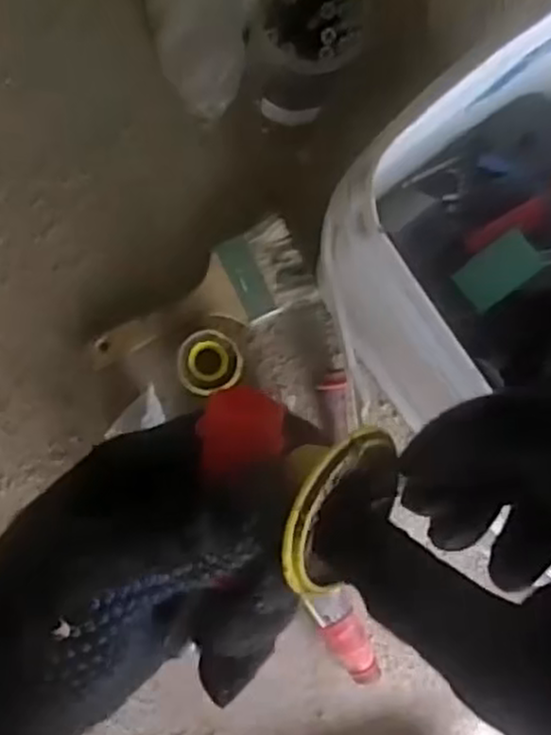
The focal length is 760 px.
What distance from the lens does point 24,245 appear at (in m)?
0.62

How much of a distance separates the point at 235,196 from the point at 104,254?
4.70 inches

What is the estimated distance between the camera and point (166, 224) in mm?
629

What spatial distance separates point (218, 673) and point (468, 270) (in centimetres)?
42.1

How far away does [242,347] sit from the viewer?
2.133 ft

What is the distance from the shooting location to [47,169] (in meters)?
0.63

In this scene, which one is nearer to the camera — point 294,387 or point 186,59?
point 186,59

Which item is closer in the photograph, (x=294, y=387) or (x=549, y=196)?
(x=549, y=196)

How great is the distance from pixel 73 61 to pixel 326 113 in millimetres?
213

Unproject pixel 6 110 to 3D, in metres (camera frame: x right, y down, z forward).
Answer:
(-0.224, -0.213, 0.623)

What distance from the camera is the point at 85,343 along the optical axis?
622 millimetres

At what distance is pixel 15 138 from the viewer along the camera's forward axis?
2.049 feet

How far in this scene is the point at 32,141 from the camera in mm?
627

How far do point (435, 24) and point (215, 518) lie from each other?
57.1 cm

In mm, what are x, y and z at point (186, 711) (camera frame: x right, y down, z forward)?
(-77, 299, 637)

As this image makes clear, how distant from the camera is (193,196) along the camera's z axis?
631mm

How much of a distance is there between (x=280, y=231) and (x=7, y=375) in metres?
0.26

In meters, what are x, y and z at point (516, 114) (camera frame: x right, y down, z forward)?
(0.180, -0.190, 0.599)

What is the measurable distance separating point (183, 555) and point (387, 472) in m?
0.07

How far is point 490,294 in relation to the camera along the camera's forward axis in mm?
600

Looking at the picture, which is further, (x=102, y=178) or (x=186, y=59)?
(x=102, y=178)
